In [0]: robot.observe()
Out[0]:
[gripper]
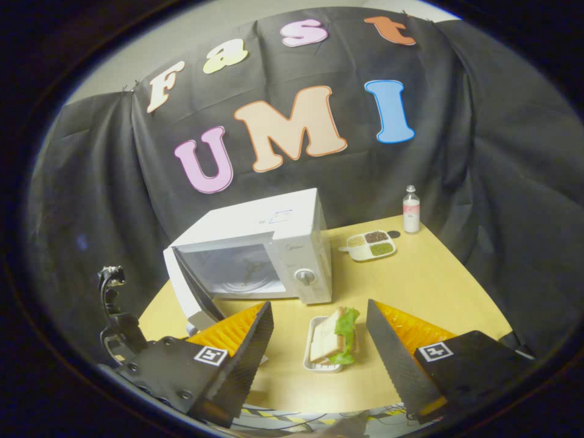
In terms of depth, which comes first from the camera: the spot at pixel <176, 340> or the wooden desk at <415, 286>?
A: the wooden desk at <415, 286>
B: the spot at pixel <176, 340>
B
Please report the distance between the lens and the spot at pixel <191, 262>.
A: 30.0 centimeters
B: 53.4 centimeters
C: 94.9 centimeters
B
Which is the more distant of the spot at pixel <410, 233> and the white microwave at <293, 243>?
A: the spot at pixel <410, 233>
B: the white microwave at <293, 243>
A
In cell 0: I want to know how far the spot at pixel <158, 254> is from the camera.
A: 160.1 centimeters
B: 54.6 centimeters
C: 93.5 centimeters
C
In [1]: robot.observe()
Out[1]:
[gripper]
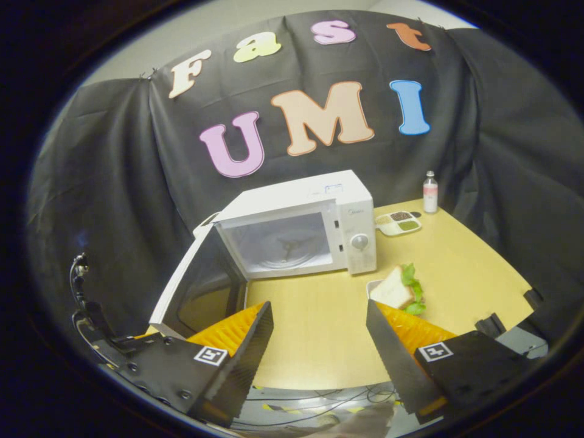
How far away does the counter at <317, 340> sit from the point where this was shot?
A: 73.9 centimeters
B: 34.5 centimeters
B
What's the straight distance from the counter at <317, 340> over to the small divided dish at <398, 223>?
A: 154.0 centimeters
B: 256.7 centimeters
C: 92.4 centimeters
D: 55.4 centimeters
D
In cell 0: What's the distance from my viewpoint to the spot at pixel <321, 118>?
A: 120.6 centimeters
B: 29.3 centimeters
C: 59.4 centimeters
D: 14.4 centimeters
C
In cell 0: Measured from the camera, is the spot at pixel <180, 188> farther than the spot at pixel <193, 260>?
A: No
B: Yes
B
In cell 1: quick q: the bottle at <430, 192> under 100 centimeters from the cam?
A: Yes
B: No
A
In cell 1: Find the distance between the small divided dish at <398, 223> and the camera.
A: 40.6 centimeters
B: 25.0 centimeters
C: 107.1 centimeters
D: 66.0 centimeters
D
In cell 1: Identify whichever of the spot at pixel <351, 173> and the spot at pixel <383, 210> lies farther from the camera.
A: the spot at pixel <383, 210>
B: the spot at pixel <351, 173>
A
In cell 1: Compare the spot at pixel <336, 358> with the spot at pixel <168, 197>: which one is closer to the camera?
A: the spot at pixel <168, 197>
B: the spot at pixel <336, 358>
B
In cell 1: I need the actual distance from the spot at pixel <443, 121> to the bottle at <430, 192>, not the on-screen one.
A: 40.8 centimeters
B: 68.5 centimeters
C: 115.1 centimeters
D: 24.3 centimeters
A
